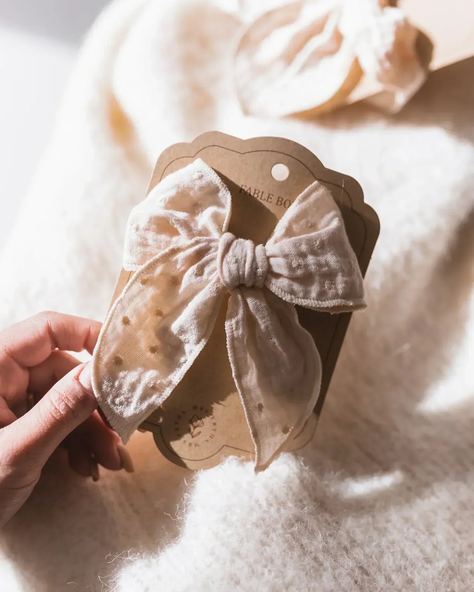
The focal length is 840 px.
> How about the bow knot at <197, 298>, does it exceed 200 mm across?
no
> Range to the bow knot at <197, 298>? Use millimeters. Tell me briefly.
Around 306 mm.
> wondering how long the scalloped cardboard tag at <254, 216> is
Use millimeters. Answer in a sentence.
It's about 130 mm long.
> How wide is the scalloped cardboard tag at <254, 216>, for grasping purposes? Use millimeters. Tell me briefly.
About 90 mm, judging by the image.
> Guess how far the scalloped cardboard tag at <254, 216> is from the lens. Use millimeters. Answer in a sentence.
The depth is 325 mm.
